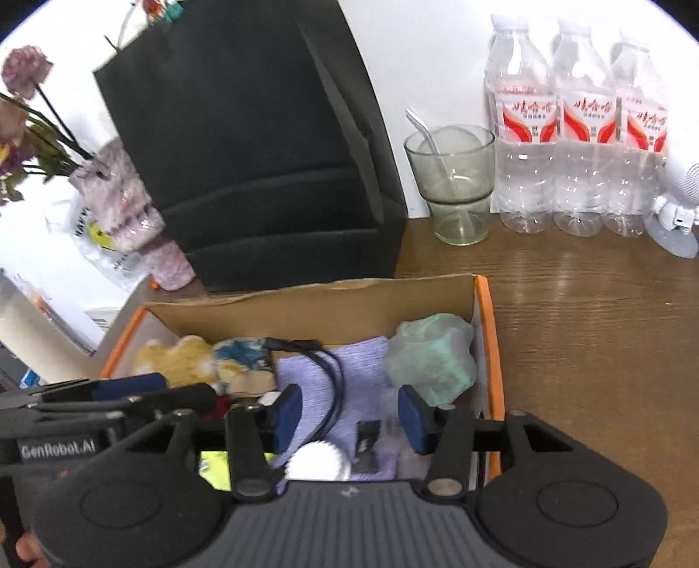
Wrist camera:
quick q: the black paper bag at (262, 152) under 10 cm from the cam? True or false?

false

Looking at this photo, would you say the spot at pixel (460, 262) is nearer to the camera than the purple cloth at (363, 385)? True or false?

false

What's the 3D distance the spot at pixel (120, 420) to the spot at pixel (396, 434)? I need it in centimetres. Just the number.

15.9

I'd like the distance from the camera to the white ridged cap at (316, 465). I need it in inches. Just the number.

7.4

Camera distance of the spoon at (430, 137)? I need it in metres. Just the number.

0.286

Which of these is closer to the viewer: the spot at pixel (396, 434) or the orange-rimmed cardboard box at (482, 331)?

orange-rimmed cardboard box at (482, 331)

